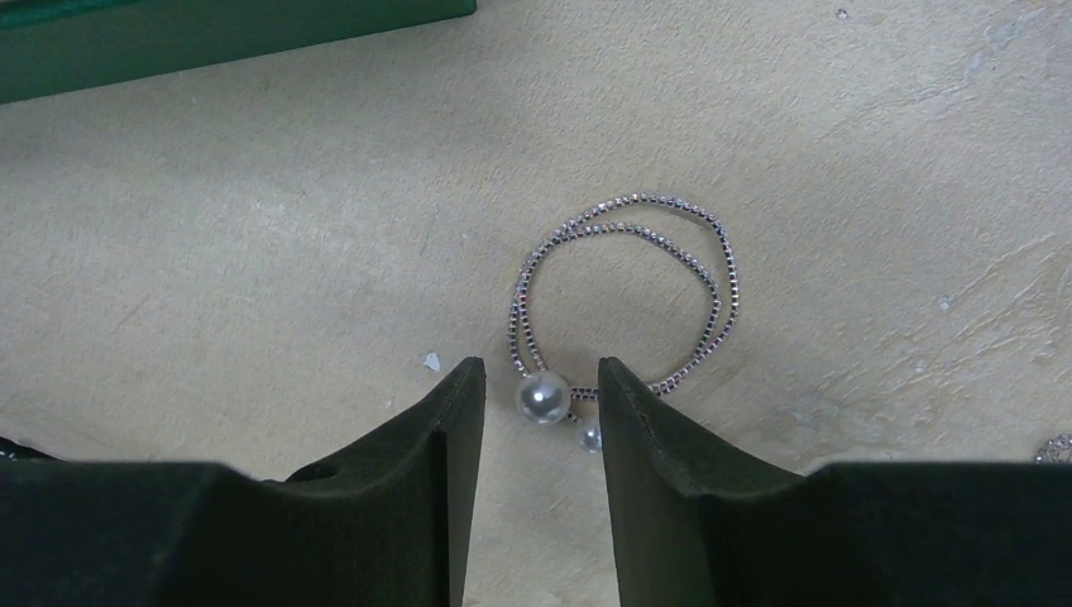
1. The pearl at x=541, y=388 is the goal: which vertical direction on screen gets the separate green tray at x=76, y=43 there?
down
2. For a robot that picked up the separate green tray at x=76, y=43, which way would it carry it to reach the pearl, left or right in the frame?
right
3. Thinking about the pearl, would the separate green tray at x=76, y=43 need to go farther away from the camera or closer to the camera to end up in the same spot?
farther
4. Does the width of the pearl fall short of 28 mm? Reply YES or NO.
YES
